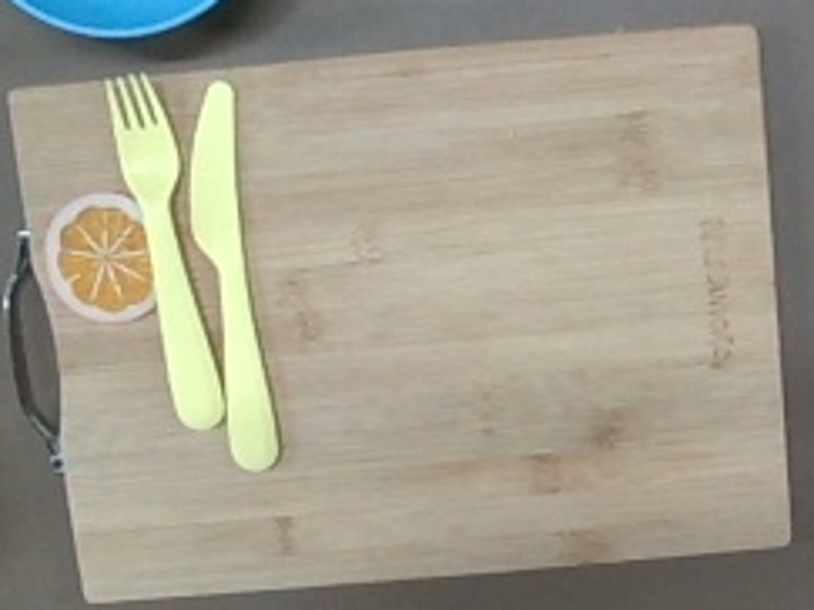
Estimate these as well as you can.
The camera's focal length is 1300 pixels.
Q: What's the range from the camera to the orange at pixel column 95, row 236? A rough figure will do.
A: 570 mm.
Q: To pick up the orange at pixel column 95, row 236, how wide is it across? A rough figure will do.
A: 45 mm.
